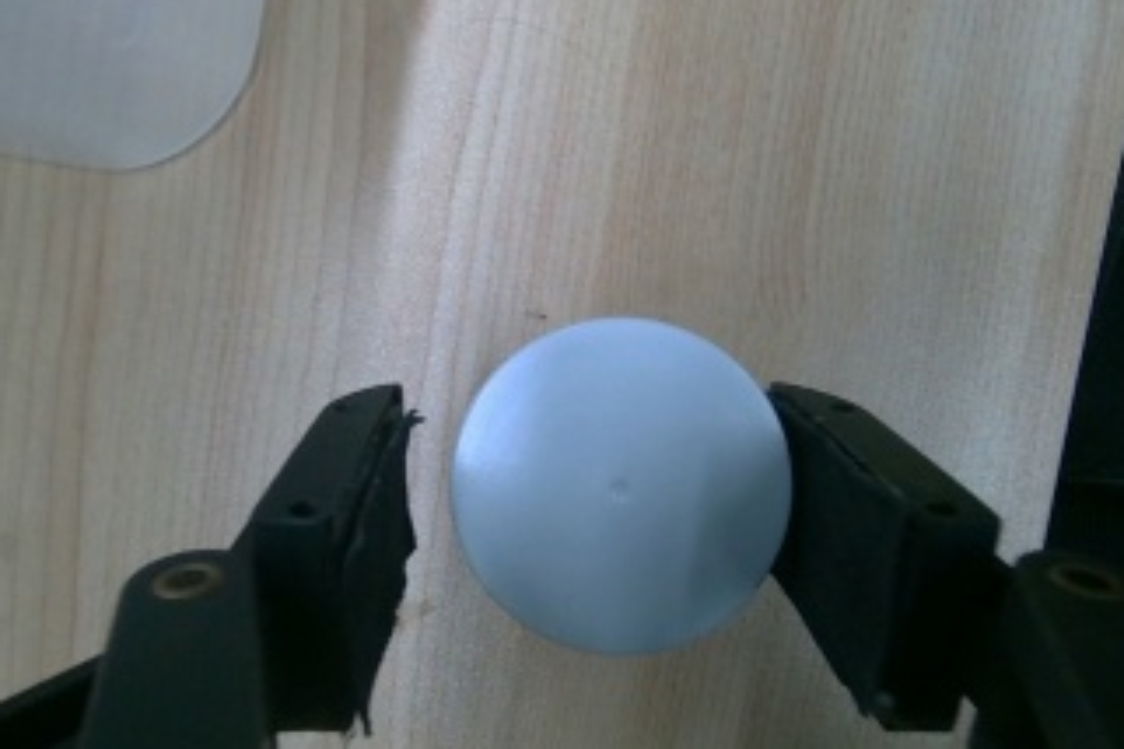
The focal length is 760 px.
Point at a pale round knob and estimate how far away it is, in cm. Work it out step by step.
Position in the image: (621, 460)
Endpoints: (621, 320), (621, 652)
Apparent span = 652 - 320 = 332 px
Real span ≈ 4.0 cm
Depth = focal length × real span / apparent span = 760 × 4.0 / 332 = 9.2 cm
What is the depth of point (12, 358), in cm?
14.7
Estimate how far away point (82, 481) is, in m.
0.15
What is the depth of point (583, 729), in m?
0.14
